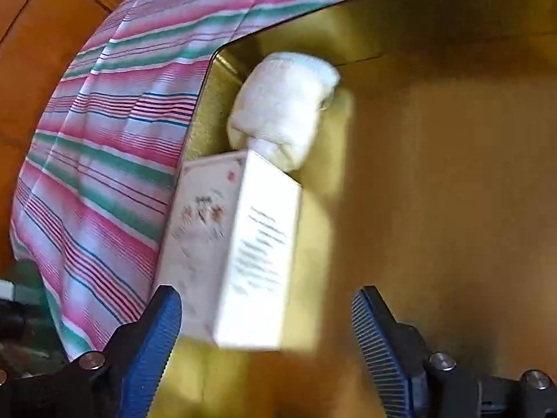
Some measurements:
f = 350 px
The white box has a width of 7 cm.
The image puts the white box at a depth of 16 cm.
The vector from the white box @ (231, 230) to the striped cloth @ (98, 173) has a length of 26 cm.
The estimated depth of the striped cloth from the camera is 35 cm.
